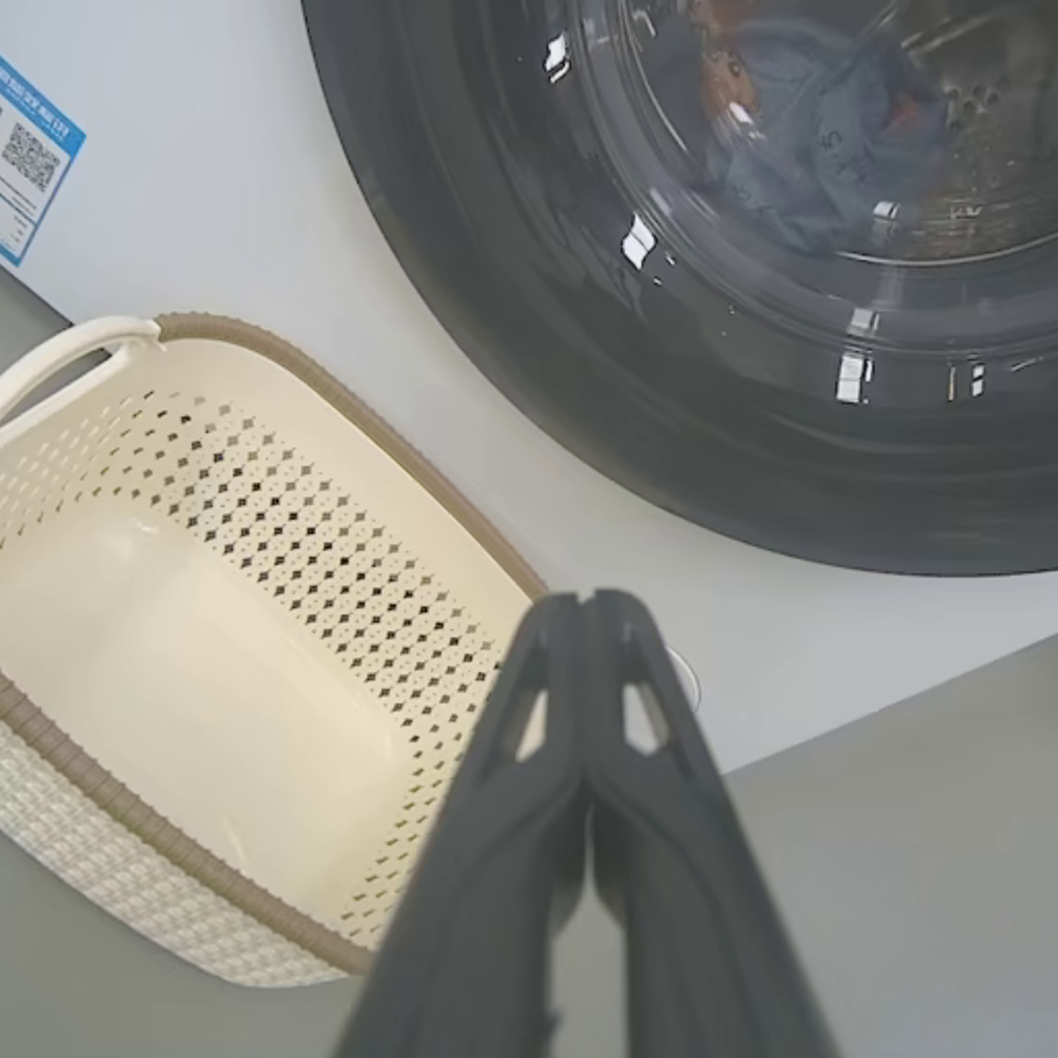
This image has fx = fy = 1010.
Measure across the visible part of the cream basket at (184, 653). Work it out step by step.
Actual span ≈ 23.8 cm
Edge pixels: (45, 863), (354, 400)
Span in pixels = √((354 - 45)² + (863 - 400)²) = 557 px
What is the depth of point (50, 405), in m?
0.407
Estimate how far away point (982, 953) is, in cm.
85.7
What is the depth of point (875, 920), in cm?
78.1
